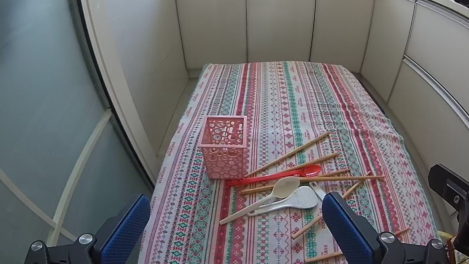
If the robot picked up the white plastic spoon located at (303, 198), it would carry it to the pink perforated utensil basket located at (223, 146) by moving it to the left in the frame.
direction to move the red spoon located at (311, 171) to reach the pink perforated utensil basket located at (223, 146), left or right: left
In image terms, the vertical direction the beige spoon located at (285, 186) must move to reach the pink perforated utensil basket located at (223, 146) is up.
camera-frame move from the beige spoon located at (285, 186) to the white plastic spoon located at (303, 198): 32 millimeters to the right, 21 millimeters down and 16 millimeters back
